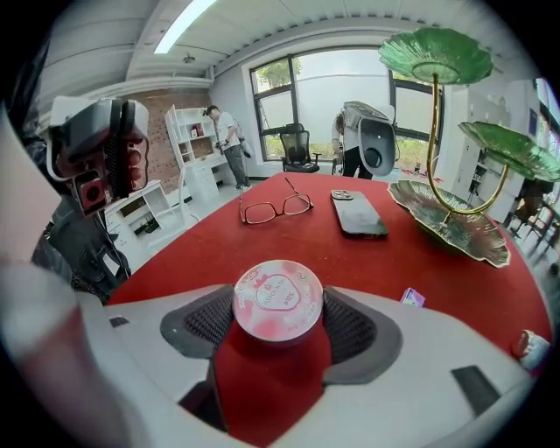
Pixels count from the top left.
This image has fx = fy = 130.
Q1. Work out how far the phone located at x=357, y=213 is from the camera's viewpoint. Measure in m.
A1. 0.210 m

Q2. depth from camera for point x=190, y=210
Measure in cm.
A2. 230.1 cm

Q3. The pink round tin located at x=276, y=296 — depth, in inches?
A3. 3.4 in

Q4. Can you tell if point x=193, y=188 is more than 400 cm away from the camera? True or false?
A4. false

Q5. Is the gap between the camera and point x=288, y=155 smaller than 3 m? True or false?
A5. true

